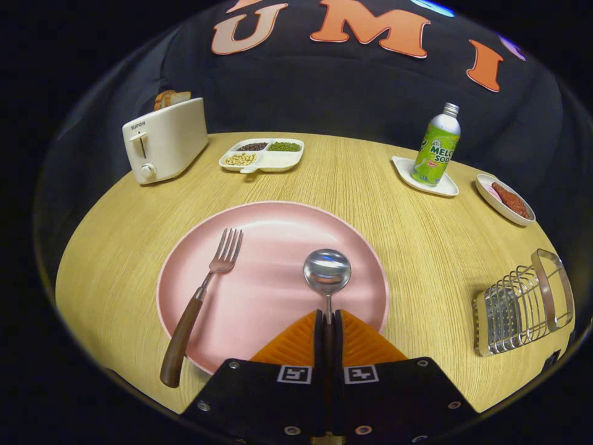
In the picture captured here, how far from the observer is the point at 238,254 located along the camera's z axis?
0.199 m

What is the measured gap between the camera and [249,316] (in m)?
0.151

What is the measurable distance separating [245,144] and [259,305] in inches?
15.56

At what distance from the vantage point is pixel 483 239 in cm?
21.5

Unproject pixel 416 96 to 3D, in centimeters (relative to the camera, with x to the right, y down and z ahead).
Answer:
(33.7, -45.4, 41.3)

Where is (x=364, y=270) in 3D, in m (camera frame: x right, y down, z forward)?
(0.061, 0.050, 0.172)

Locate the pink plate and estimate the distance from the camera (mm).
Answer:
[275,222], 229 mm

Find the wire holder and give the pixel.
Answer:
(522, 306)

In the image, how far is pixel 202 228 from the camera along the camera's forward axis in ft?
0.655

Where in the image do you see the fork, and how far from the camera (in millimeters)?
(191, 317), 120 millimeters

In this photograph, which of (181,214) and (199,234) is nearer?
(199,234)

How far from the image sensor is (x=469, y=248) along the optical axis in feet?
0.666

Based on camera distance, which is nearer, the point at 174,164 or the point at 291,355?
the point at 291,355

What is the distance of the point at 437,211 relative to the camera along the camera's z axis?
266mm

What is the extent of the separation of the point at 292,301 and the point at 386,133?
629mm

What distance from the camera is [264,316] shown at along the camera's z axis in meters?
0.151

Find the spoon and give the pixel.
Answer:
(327,272)

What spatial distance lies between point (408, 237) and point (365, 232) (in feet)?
0.191

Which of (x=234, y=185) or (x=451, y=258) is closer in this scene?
(x=451, y=258)

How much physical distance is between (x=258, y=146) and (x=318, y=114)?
291 mm

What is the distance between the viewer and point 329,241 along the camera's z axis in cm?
20.6
